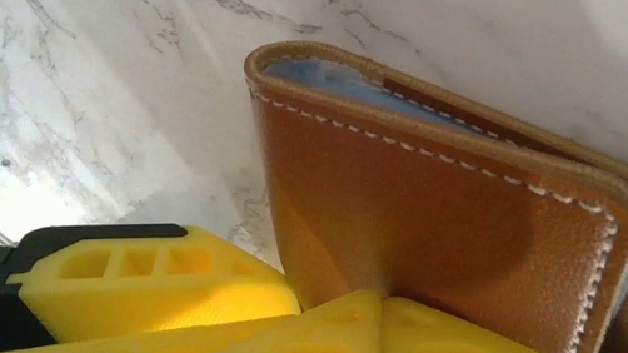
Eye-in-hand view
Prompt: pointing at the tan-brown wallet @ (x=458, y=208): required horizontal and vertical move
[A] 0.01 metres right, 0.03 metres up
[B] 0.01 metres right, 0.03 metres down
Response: [A]

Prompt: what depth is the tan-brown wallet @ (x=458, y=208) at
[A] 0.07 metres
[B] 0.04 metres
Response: [A]

